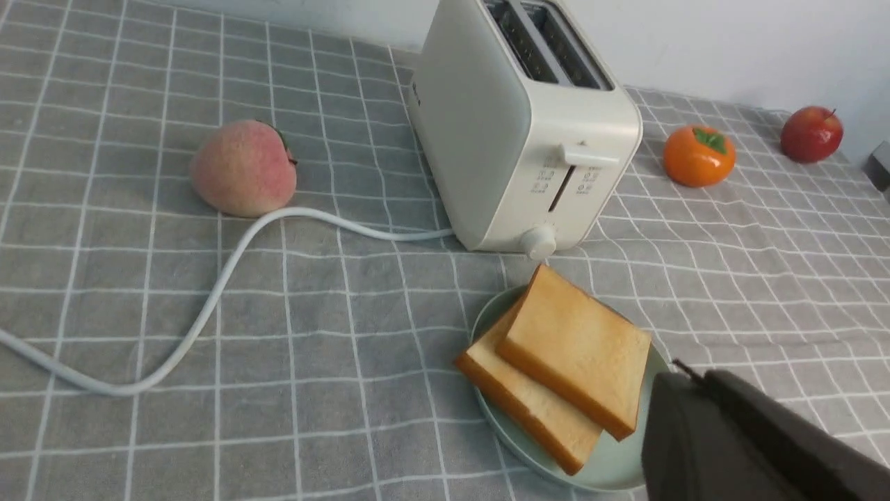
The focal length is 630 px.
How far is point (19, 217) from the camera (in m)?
0.428
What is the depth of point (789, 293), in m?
0.721
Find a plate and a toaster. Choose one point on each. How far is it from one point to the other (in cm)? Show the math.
Plate: at (610, 474), depth ≈ 46.8 cm
Toaster: at (523, 113), depth ≈ 46.2 cm
Difference in the image plane ≈ 27.4 cm
Depth difference = 46.8 - 46.2 = 0.6 cm
Distance = √(difference in the image plane² + depth difference²) = √(27.4² + 0.6²) = 27.4 cm
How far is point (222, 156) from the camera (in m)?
0.472
